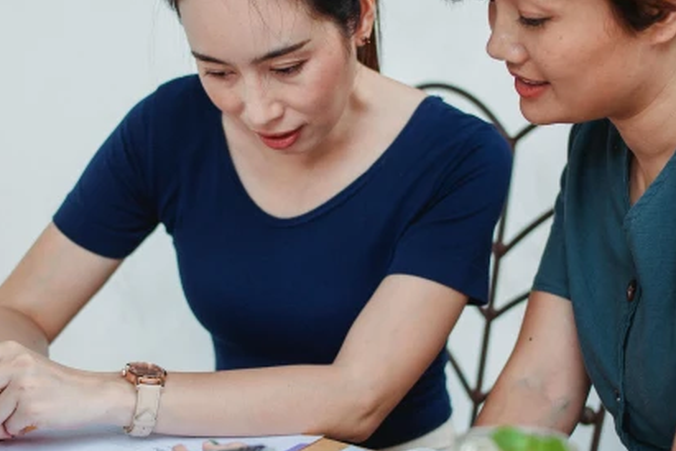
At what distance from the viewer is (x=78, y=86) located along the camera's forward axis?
82.1 inches

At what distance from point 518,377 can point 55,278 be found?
667 millimetres

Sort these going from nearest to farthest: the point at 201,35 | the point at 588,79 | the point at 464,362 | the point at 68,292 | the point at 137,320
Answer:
the point at 588,79 → the point at 201,35 → the point at 68,292 → the point at 137,320 → the point at 464,362

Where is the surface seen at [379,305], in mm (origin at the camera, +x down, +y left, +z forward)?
(93, -48, 1500)

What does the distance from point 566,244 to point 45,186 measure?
3.22 feet

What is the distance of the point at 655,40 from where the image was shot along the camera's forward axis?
119 cm

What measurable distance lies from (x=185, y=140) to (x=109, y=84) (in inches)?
17.7

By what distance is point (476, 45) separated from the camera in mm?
2852

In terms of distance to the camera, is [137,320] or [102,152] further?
[137,320]

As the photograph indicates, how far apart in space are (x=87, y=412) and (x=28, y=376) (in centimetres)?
7

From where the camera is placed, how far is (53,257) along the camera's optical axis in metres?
1.72

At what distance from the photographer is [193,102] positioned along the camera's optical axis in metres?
1.75

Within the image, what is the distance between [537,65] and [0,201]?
1059 millimetres

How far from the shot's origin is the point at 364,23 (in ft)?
5.21

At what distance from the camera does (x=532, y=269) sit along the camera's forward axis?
316cm

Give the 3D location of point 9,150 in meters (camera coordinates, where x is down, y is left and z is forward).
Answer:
(-0.12, 0.51, 1.99)

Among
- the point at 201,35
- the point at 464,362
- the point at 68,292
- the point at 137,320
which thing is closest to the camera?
the point at 201,35

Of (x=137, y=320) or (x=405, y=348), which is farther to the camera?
(x=137, y=320)

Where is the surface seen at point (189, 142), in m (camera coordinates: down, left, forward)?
(-0.11, 0.20, 1.73)

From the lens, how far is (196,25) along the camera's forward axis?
4.78 feet

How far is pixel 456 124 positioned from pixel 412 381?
0.35 metres

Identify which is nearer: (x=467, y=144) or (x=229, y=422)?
(x=229, y=422)

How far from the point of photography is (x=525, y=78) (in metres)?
1.23
